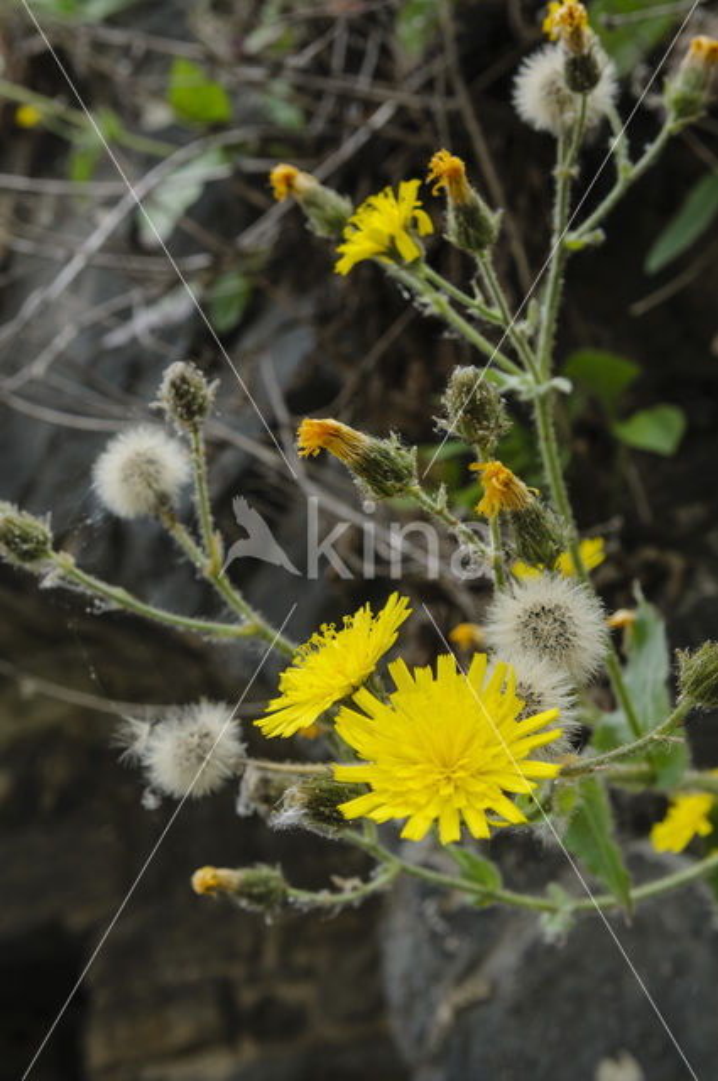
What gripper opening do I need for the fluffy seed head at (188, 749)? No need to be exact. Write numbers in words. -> eighteen millimetres
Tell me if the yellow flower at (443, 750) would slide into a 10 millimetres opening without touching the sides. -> no
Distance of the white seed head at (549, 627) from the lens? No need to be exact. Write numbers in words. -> one hundred ninety-one millimetres
